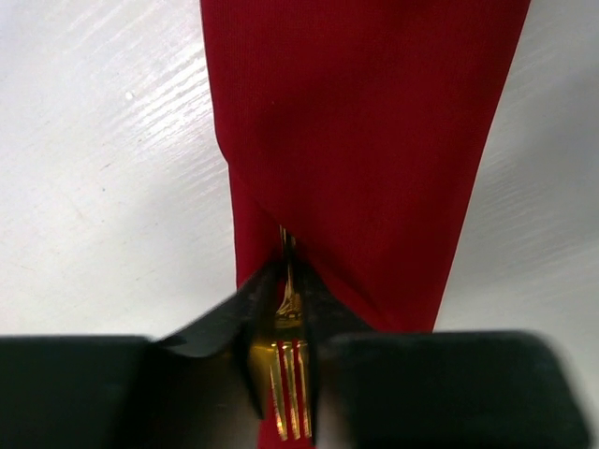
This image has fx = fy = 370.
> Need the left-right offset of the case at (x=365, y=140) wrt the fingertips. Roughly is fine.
3 centimetres to the right.
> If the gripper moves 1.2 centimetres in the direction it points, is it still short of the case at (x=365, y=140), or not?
Yes.
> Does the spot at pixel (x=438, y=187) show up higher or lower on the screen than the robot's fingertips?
Higher.
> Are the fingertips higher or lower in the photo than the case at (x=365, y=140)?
Lower.
